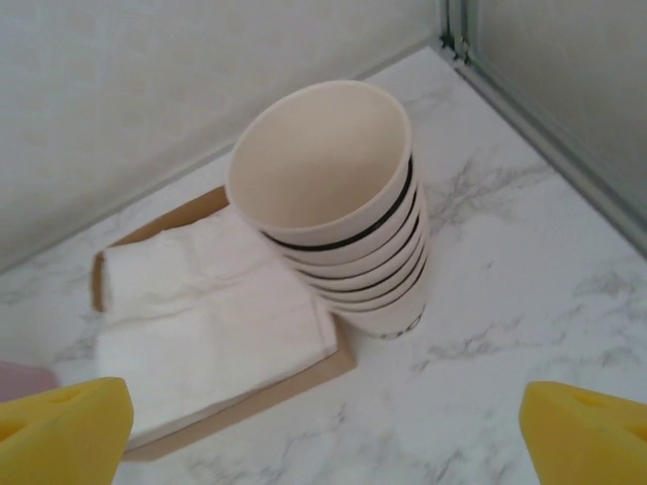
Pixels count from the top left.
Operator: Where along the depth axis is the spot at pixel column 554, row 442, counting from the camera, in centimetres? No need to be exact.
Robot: The depth is 8 cm.
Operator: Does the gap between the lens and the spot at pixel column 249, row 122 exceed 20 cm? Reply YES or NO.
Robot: YES.
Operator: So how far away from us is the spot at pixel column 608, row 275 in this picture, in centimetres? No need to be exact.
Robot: About 31 cm.
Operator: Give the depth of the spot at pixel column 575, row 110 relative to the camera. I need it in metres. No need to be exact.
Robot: That's 0.39 m.
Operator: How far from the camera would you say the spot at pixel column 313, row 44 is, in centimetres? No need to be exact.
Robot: It's 48 cm away.
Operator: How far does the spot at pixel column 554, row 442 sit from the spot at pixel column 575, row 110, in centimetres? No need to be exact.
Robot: Estimated: 41 cm.
